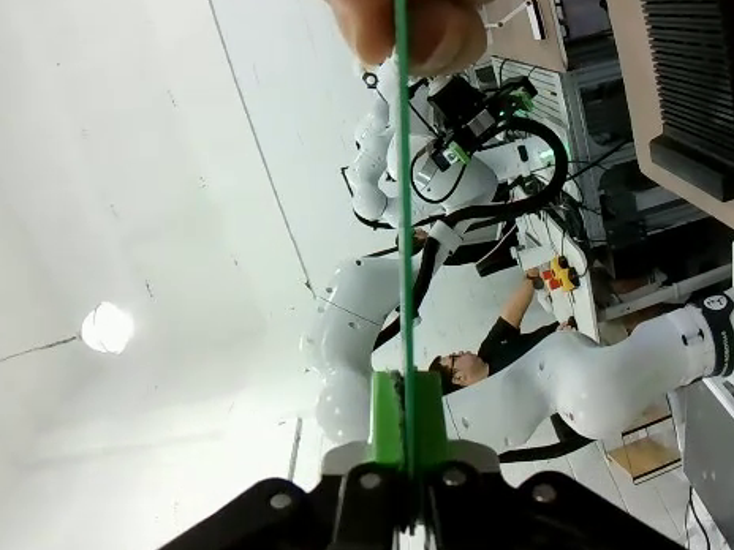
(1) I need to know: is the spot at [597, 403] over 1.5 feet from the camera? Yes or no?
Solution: yes
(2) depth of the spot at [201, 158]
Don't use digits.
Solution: fifteen feet
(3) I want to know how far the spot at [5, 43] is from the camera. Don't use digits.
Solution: thirteen feet
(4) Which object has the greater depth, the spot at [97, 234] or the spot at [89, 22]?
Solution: the spot at [97, 234]
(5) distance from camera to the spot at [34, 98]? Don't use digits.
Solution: fourteen feet
